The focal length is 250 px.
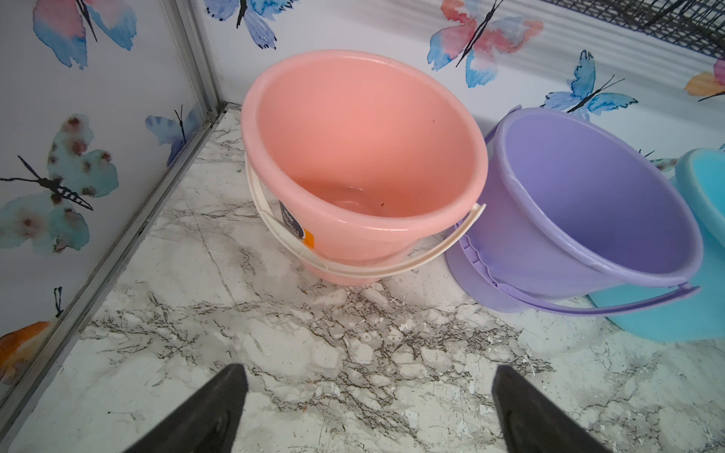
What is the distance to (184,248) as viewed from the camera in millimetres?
315

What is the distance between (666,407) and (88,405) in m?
0.660

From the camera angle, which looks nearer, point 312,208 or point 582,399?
point 312,208

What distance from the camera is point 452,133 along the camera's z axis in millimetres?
254

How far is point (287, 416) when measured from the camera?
254mm

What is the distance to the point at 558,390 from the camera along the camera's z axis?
316 mm

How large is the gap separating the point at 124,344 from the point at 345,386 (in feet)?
0.754

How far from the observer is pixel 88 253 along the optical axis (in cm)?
31.9

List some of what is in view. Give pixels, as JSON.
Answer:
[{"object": "dark label", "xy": [292, 225]}]

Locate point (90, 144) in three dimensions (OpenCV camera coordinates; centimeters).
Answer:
(-32.7, -9.7, 30.1)

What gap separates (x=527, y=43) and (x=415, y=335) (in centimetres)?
41.2

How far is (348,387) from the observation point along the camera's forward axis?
10.86 inches

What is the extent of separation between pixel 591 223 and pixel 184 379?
1.633ft

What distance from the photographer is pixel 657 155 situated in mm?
472

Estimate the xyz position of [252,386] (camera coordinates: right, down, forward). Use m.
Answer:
(-0.116, 0.149, 0.261)

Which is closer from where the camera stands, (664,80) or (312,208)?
(312,208)

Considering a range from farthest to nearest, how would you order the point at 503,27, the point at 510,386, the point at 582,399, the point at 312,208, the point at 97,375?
1. the point at 503,27
2. the point at 582,399
3. the point at 97,375
4. the point at 312,208
5. the point at 510,386

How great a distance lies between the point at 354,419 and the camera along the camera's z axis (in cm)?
26.3
